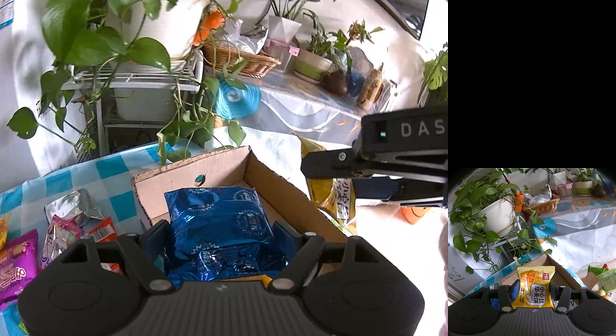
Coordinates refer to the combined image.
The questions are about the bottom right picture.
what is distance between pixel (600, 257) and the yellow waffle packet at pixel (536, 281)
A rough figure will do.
about 58 centimeters

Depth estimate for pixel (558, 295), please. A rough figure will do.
about 9 centimeters

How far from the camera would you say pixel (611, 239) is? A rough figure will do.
about 41 centimeters

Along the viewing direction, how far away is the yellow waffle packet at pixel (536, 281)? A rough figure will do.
about 12 centimeters

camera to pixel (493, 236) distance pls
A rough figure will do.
about 32 centimeters

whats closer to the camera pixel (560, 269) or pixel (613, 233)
pixel (560, 269)

